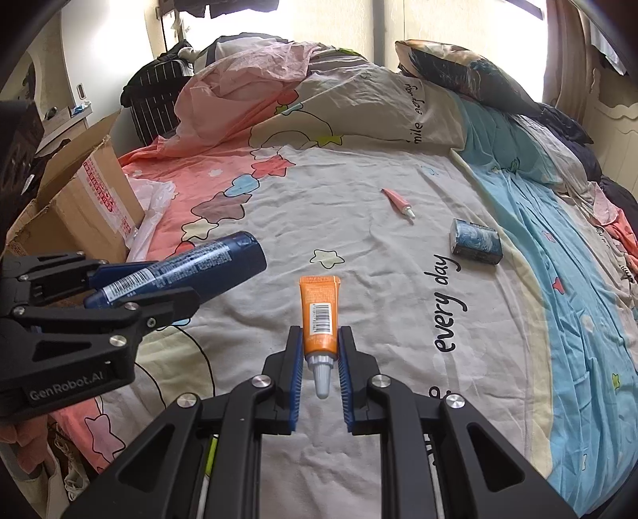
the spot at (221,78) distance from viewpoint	39.4 centimetres.
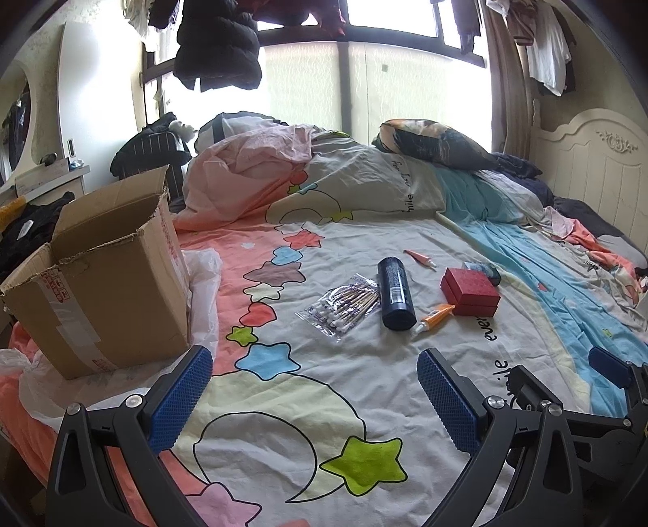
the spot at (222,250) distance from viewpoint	47.7 centimetres.
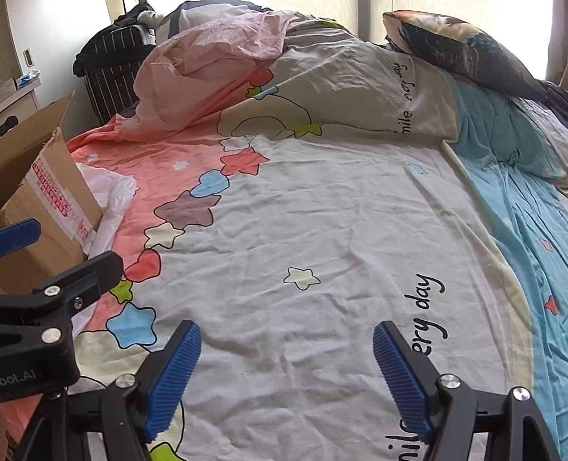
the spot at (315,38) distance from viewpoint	48.8 centimetres.
